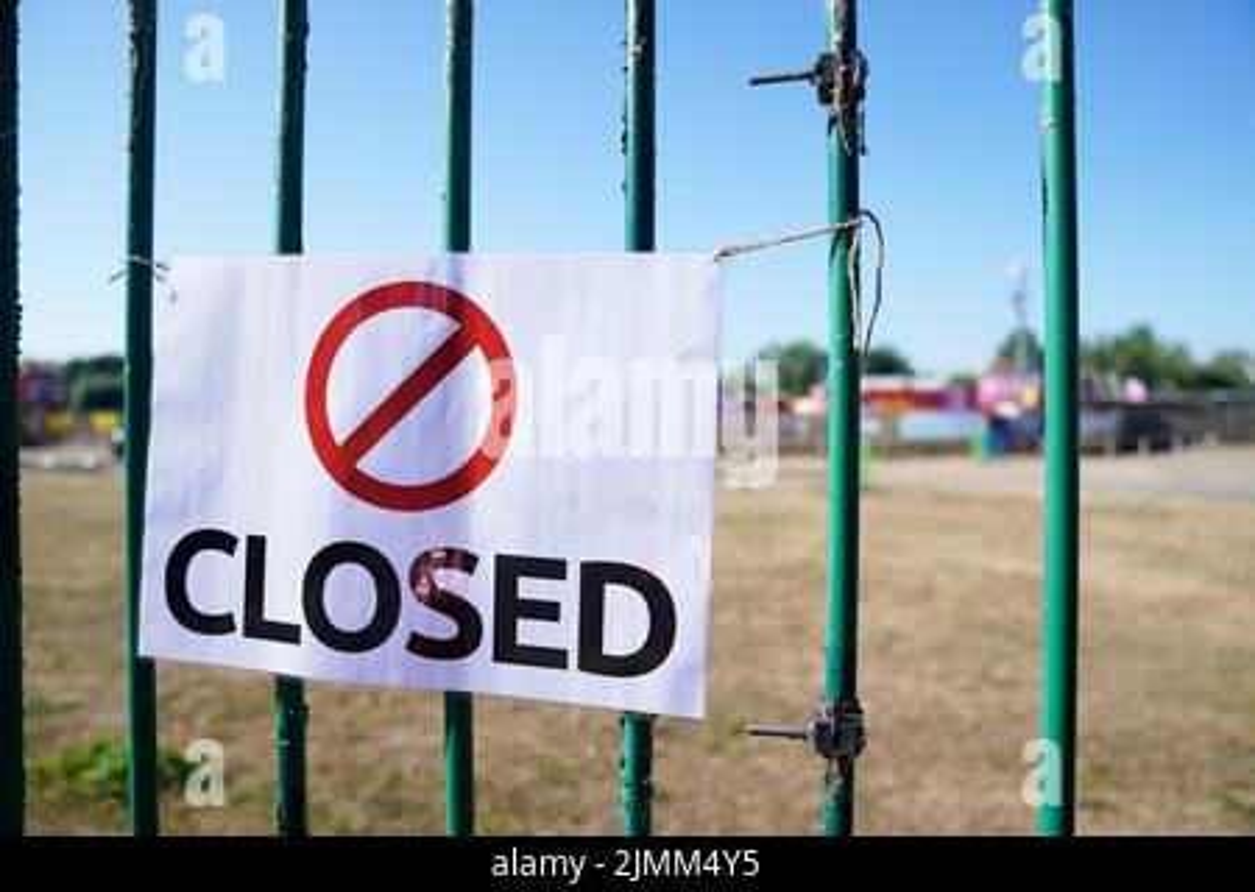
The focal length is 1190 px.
The real-world width of the white sign seen at x=436, y=472 is close to 16.6 in.
At full length, the metal clamp on gate seen at x=829, y=79 measures close to 3.1 in.
From the viewpoint of this photo, the white sign seen at x=436, y=472 is 35.6 in away.
The range from the camera to the metal clamp on gate seen at x=829, y=79 is 32.9 in.
